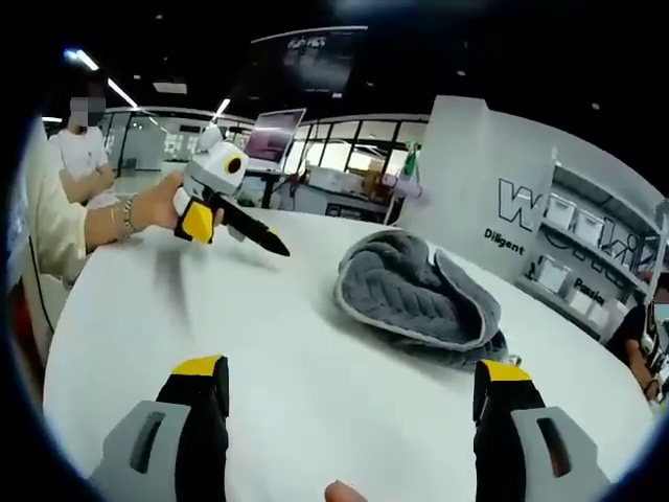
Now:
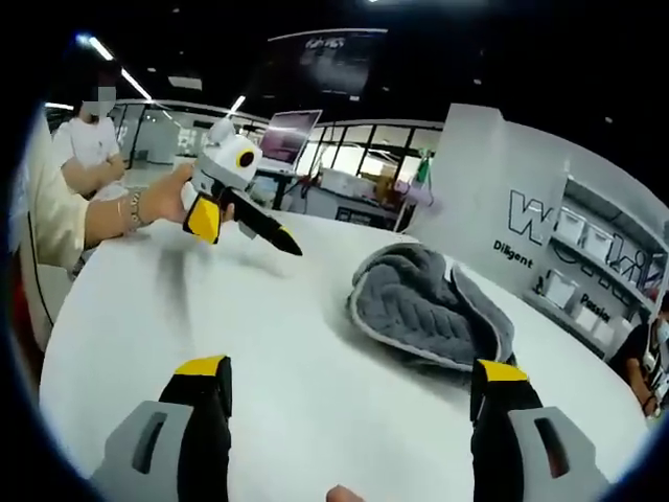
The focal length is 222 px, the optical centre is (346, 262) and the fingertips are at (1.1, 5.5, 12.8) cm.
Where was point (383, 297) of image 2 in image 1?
[367, 281]
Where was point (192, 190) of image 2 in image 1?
[185, 195]
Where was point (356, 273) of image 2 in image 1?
[342, 261]
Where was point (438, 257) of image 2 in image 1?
[421, 243]
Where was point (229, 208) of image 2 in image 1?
[218, 213]
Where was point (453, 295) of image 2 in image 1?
[436, 277]
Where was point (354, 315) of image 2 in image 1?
[340, 299]
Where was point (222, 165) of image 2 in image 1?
[211, 172]
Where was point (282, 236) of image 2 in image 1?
[270, 238]
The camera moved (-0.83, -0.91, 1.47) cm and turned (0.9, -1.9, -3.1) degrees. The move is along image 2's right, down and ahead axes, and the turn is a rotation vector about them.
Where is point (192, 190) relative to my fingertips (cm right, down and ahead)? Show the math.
Match in image 1: (185, 195)
Lens distortion: too large to triangulate
Estimated depth ≈ 20.6 cm
Right of the camera ≈ -18.1 cm
Down from the camera ≈ -8.4 cm
Offset = (right, down, depth) − fingertips = (-18.1, -8.4, 20.6) − (1.1, 5.5, 12.8) = (-19.2, -13.9, 7.8) cm
Between the fingers? no
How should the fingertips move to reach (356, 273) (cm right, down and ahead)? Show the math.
Match in image 1: (342, 261)
Lens distortion: small
With the camera's turn undone = (342, 261) rotated by (-0.9, 1.9, 3.1) degrees = (349, 264)
Parallax in y = 264 − 273 = -9 px, too small to triangulate
Estimated depth ≈ 26.4 cm
Right of the camera = (x − centre x) × depth ÷ focal length = (356 − 346) × 26.4 ÷ 222 = 1.2 cm
Down from the camera = (y − centre y) × depth ÷ focal length = (273 − 262) × 26.4 ÷ 222 = 1.3 cm
Offset = (right, down, depth) − fingertips = (1.2, 1.3, 26.4) − (1.1, 5.5, 12.8) = (0.1, -4.2, 13.6) cm
Between the fingers? no
